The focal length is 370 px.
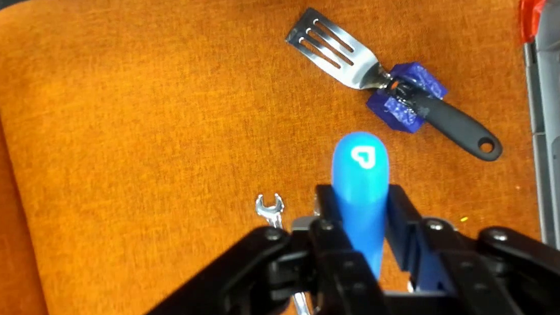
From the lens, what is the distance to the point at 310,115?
1.257 feet

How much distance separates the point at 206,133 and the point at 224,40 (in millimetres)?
98

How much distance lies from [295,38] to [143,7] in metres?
0.16

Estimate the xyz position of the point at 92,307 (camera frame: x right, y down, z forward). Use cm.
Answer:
(-19.8, 15.9, 40.0)

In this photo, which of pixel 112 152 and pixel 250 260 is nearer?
pixel 250 260

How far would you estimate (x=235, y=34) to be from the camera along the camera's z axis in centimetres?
39.0

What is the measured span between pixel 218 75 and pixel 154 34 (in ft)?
0.26

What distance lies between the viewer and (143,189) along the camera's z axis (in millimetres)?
390

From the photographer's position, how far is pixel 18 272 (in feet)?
1.31

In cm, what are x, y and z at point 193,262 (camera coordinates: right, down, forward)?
(-9.0, 11.0, 39.0)

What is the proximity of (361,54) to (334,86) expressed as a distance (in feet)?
0.14

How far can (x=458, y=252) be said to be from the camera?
10.2 cm

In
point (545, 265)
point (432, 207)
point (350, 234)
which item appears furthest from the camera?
point (432, 207)

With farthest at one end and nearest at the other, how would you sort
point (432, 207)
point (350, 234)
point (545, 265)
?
1. point (432, 207)
2. point (350, 234)
3. point (545, 265)

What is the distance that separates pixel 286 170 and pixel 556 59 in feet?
0.92

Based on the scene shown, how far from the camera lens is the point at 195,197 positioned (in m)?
0.39

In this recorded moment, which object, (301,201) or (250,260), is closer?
(250,260)

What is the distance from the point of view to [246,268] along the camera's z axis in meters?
0.10

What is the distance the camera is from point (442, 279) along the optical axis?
0.10 meters

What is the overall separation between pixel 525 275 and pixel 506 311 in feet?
0.14

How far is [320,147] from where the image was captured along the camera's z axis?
0.38m

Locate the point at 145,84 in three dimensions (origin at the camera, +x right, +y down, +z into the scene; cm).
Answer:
(-13.7, -7.5, 39.0)

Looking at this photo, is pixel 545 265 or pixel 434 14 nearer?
pixel 545 265
